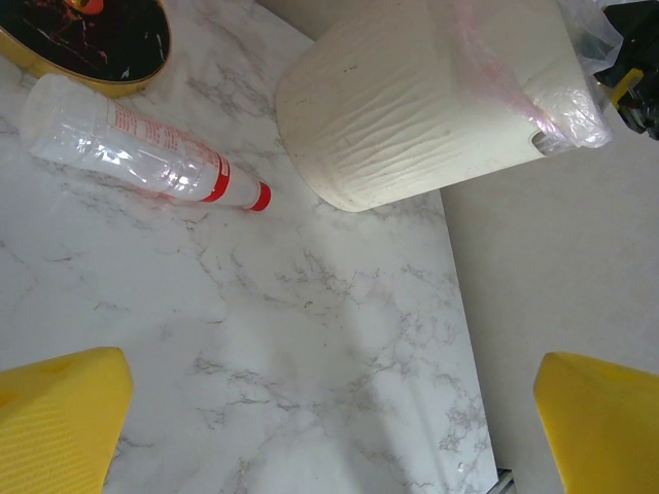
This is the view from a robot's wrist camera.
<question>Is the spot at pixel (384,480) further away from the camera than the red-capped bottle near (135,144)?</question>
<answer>yes</answer>
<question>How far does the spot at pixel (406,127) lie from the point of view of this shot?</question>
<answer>approximately 39.3 centimetres</answer>
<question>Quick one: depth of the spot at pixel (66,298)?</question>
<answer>approximately 27.3 centimetres</answer>
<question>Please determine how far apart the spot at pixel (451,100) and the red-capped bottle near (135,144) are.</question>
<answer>approximately 26.2 centimetres</answer>
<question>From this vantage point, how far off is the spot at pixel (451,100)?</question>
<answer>approximately 35.5 centimetres</answer>
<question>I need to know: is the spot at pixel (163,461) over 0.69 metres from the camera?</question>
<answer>no</answer>
